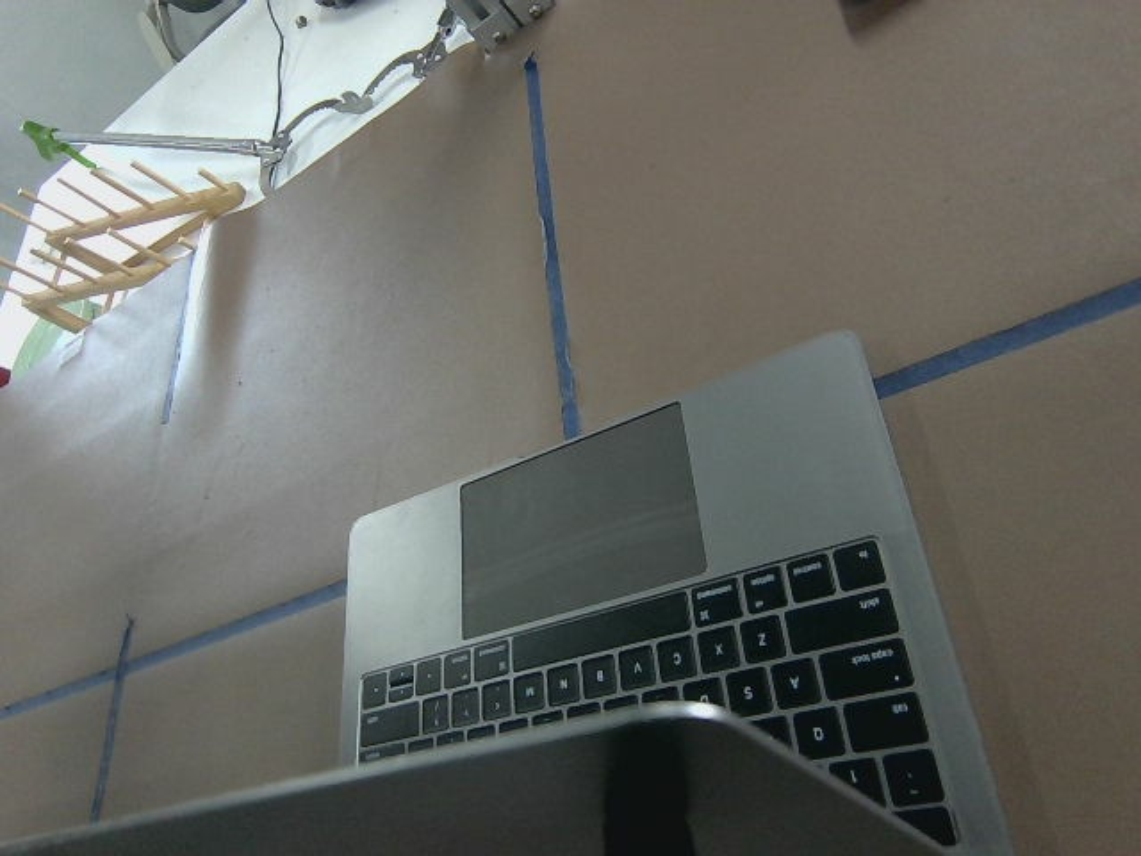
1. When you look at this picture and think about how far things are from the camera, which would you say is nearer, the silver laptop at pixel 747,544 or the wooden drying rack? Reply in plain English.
It looks like the silver laptop is nearer.
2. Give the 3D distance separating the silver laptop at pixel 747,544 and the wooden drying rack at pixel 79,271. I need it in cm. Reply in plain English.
Just about 104.7cm.
